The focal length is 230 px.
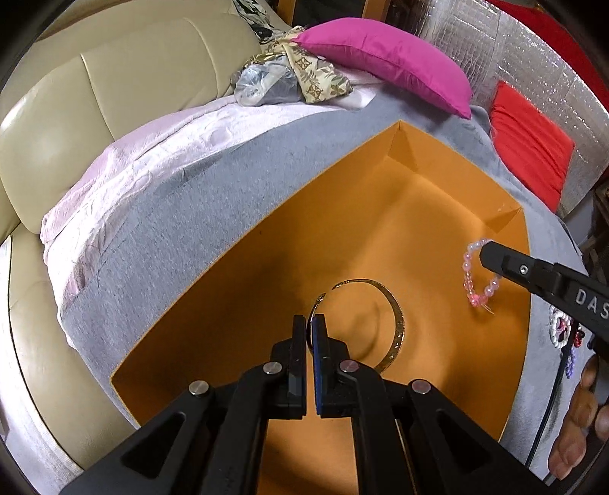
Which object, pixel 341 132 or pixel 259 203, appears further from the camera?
pixel 341 132

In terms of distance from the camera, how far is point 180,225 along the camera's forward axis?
0.642 feet

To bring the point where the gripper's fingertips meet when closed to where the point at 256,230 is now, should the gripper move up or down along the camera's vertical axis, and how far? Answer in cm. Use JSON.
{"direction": "up", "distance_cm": 5.2}

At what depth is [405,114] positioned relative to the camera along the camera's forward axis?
15.17 inches

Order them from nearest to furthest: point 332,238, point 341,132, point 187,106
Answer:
1. point 332,238
2. point 341,132
3. point 187,106

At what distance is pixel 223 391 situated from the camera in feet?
0.231

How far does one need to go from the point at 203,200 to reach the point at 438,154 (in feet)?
0.925

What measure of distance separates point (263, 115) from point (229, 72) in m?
0.188

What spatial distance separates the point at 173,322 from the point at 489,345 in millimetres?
241

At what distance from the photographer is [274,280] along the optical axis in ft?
0.562

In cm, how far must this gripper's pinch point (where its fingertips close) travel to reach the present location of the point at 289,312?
3.1

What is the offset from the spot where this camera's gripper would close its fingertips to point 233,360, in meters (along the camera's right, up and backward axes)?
(-0.045, -0.030, -0.007)

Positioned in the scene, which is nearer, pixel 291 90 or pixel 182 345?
pixel 182 345

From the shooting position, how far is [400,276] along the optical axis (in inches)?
7.30

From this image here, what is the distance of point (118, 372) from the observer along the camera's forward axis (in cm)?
7.6

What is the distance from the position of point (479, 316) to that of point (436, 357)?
0.070 meters

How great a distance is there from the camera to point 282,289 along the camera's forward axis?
16.8 centimetres

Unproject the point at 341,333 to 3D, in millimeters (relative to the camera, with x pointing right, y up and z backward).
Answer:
(27, -51, -158)

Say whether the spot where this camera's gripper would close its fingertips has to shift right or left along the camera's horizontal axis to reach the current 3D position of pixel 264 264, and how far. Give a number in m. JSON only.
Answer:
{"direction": "left", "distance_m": 0.027}

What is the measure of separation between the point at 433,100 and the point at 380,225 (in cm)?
31.9

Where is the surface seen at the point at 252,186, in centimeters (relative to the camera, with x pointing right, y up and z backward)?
(-5.4, 7.8, -23.0)

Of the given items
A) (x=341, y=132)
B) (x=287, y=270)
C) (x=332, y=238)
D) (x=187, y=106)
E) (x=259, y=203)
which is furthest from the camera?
(x=187, y=106)

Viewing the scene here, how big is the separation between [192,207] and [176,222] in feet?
0.076

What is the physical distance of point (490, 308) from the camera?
0.175m

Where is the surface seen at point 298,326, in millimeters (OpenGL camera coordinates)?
(-3, -32, -111)

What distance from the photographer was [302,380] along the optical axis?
0.246 feet

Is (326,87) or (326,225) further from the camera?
(326,87)
